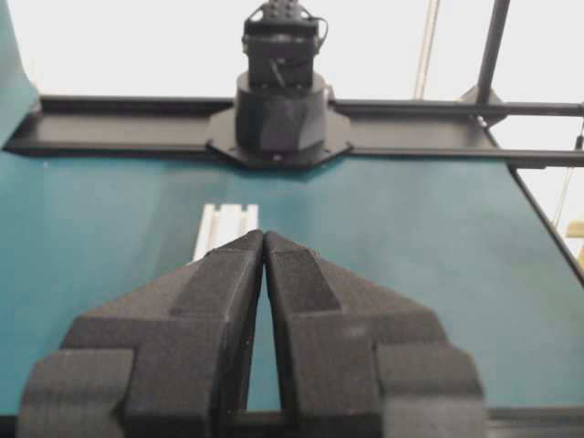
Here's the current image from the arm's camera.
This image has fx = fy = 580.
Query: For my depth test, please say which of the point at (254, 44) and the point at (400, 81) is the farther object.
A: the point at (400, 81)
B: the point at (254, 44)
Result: A
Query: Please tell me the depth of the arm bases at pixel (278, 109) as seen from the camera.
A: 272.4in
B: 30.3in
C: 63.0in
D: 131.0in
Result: B
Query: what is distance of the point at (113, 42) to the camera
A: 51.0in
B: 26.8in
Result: A
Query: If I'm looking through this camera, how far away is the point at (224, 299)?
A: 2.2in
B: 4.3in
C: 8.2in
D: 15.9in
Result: B
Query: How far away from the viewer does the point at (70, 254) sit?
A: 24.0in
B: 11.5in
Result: A
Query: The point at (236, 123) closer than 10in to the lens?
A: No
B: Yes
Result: A
